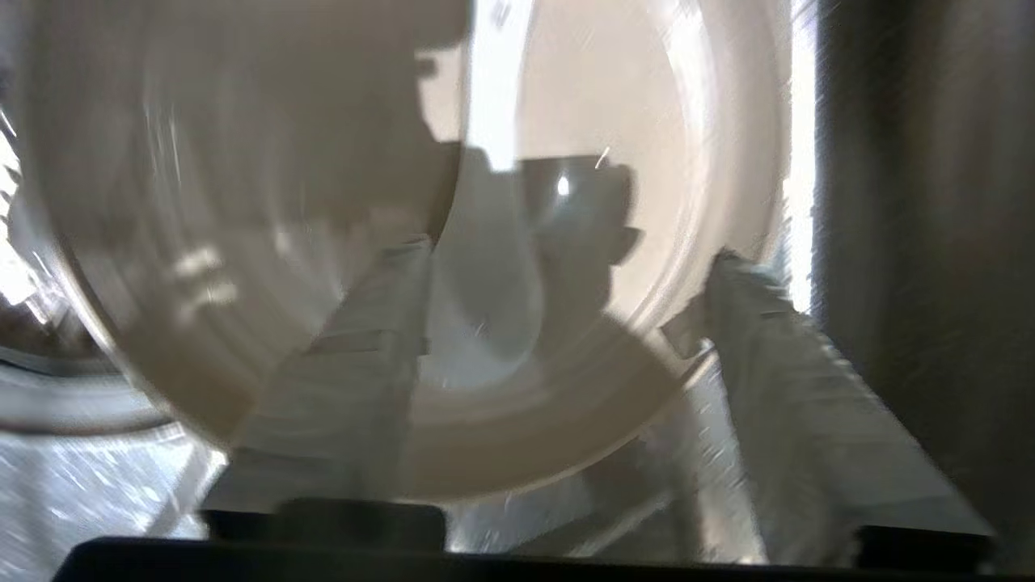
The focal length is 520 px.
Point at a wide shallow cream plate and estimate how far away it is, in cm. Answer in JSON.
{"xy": [264, 134], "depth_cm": 14.5}
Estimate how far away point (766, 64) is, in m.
0.173
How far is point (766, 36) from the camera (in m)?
0.170
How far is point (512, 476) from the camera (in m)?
0.174
